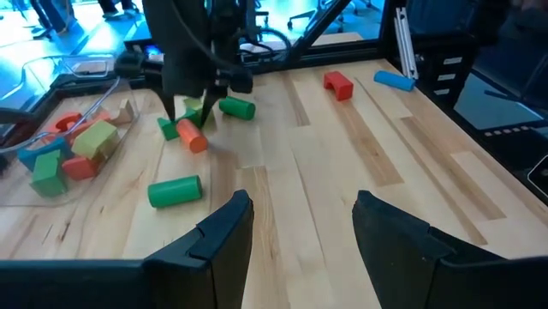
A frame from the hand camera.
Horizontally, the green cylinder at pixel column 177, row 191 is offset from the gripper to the left.
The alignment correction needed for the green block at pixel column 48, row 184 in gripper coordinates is 0.314 meters left and 0.102 meters down.
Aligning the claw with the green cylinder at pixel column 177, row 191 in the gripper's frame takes 0.134 meters left and 0.102 meters down.
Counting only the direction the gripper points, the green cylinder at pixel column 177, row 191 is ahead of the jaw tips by 0.211 meters.
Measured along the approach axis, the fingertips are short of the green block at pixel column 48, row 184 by 0.232 meters.
